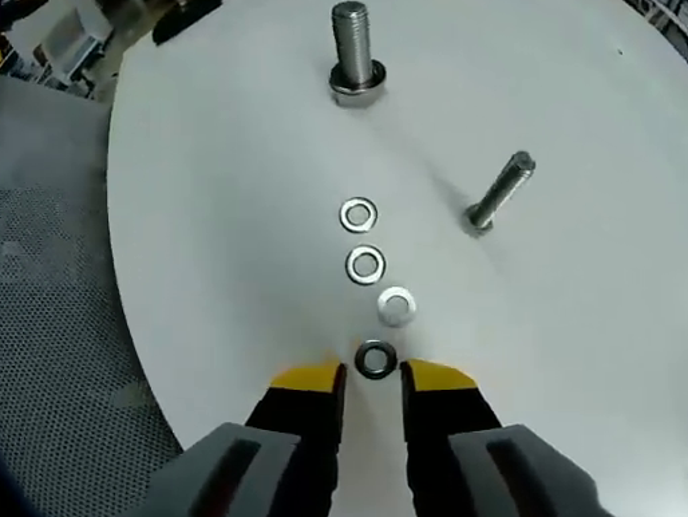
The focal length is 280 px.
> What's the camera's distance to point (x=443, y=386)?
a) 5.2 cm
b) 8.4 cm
b
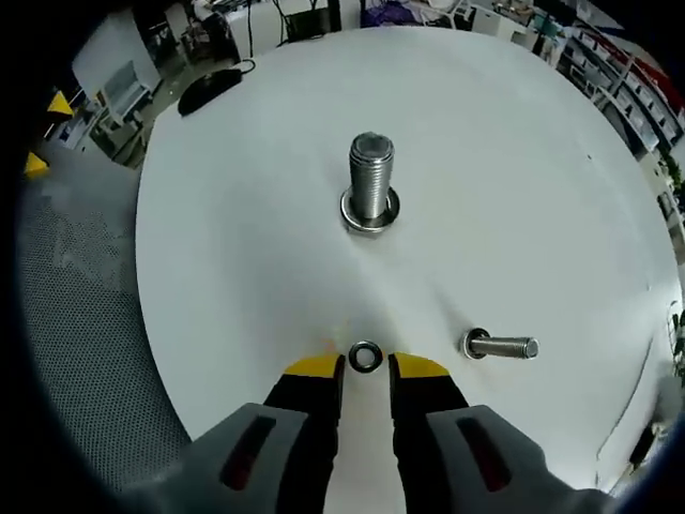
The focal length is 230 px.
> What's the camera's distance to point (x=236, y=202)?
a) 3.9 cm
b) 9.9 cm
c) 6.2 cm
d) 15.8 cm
d
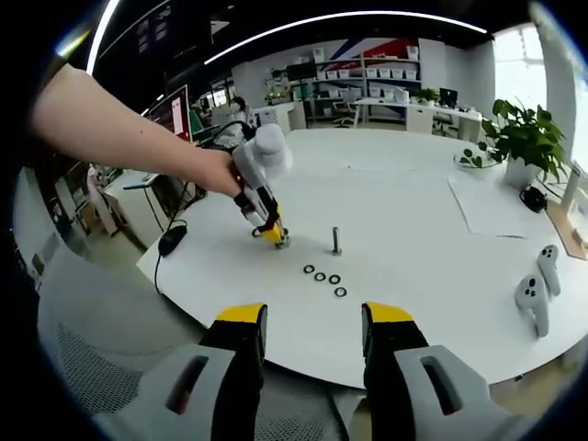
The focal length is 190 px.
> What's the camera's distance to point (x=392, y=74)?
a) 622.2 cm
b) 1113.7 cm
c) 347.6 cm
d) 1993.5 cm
c
